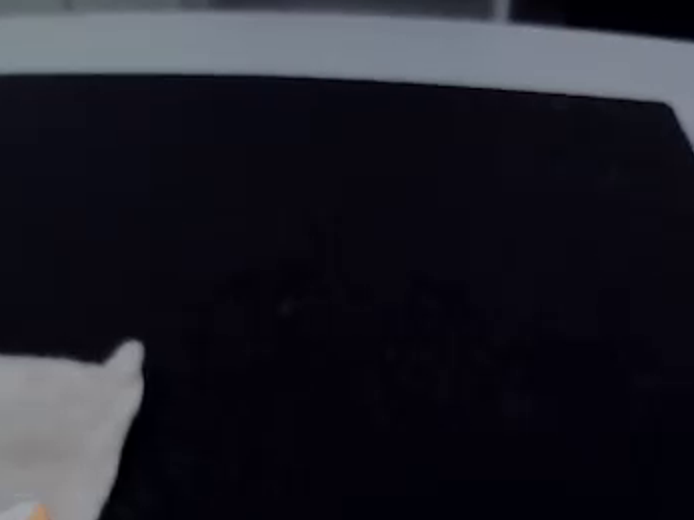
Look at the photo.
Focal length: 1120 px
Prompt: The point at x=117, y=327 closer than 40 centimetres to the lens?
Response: No

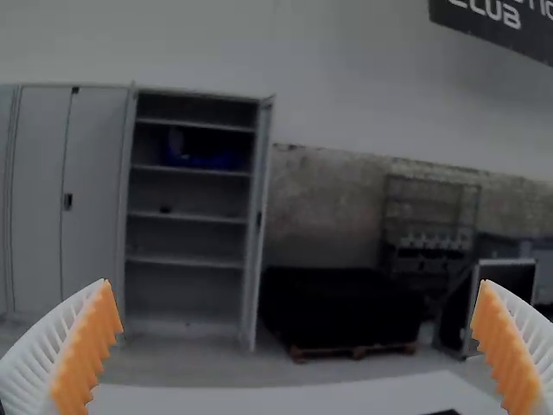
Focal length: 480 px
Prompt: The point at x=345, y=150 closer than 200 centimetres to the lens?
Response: No

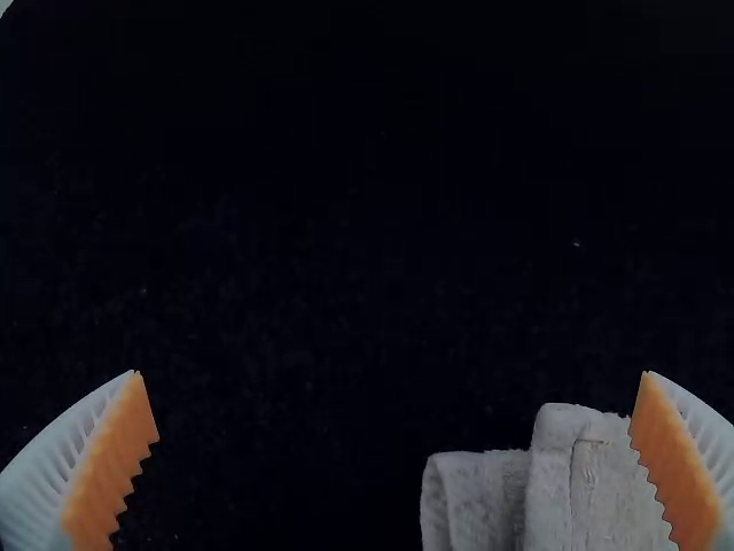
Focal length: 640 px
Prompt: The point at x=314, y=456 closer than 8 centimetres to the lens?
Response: No

